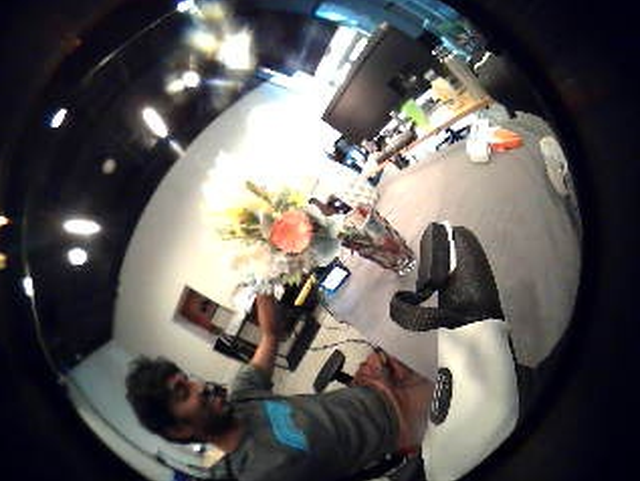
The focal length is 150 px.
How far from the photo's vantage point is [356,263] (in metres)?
0.696

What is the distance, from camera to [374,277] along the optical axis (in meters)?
0.538

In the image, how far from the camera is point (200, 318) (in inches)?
91.36

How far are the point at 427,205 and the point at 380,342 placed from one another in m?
0.446

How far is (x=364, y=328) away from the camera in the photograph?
1.455 ft

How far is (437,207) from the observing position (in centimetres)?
41.3

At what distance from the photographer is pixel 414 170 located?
1.968 ft

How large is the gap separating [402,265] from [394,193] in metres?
0.415

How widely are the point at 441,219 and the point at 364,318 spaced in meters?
0.385

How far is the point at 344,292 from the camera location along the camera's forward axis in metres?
0.664

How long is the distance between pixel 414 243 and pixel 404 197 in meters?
0.243

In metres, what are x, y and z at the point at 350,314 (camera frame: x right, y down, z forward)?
(0.117, 0.275, 0.544)

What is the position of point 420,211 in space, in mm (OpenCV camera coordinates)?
(341, -102, 474)

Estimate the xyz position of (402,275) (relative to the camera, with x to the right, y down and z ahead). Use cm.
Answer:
(24.7, 10.1, 42.7)

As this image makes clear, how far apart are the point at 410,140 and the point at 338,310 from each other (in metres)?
0.792

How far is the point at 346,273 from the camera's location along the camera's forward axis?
2.270 feet

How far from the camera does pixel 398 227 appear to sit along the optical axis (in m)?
0.546
